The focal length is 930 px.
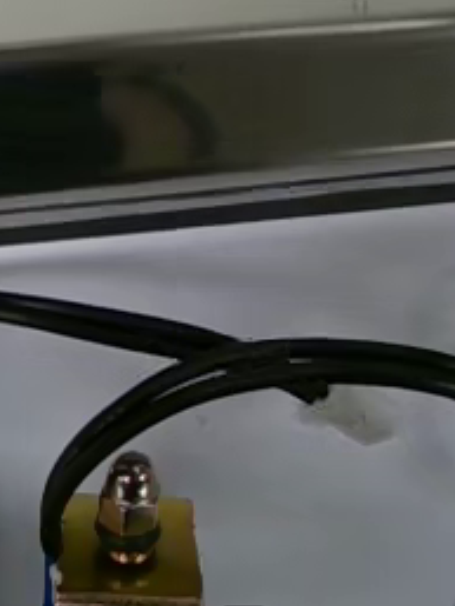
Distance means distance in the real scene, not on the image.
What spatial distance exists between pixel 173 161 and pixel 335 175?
0.60 inches

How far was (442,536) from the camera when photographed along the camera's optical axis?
0.435ft

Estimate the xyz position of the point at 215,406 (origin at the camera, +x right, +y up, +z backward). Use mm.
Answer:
(-2, -13, -117)

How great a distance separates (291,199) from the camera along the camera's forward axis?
110 millimetres

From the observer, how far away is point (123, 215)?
0.105 metres

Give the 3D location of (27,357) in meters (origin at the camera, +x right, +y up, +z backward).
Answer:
(-0.024, -0.006, -0.109)

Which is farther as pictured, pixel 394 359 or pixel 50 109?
pixel 394 359

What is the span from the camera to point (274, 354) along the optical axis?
113mm

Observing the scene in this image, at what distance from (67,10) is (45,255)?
1.10 inches

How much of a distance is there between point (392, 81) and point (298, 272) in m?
0.039

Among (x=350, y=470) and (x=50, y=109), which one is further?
(x=350, y=470)

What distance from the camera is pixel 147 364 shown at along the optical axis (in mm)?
113

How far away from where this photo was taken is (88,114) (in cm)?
7.3

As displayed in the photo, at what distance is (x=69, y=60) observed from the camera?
72 mm

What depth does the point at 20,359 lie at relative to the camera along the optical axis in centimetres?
10.9

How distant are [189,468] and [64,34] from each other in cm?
5.6

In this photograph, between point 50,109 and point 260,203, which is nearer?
point 50,109

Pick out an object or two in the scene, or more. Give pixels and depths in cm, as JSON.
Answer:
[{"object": "metal tray", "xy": [142, 123], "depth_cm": 7.5}]
